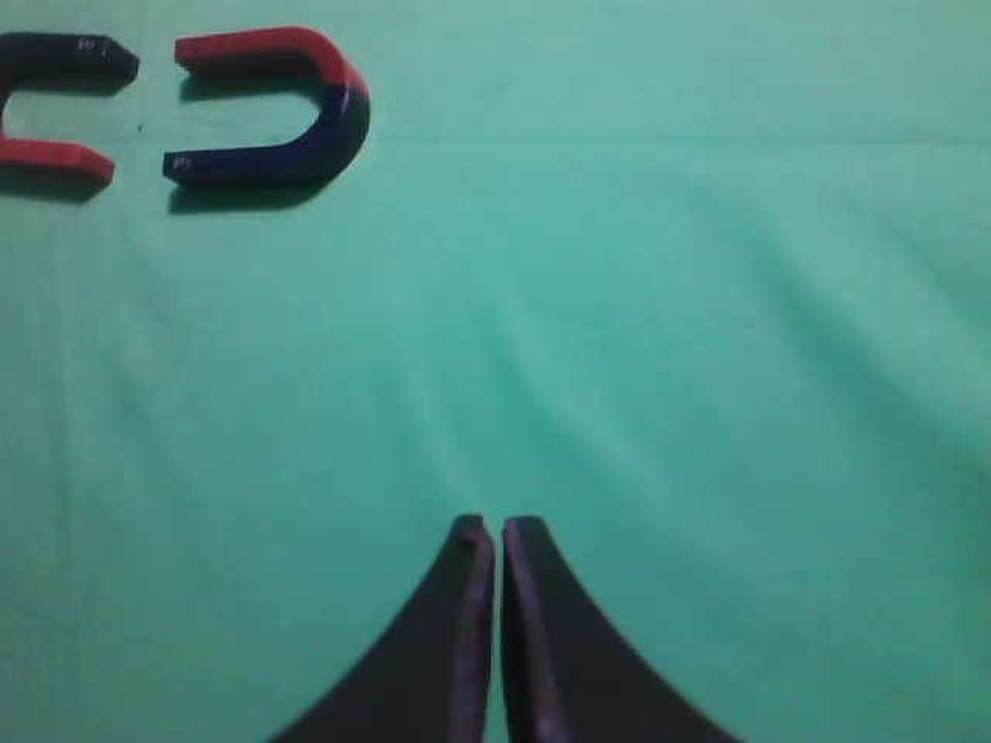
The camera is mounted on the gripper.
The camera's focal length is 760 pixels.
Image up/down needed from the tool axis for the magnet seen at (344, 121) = Up
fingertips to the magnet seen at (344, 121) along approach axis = 22 cm
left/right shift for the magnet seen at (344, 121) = Left: 5 cm
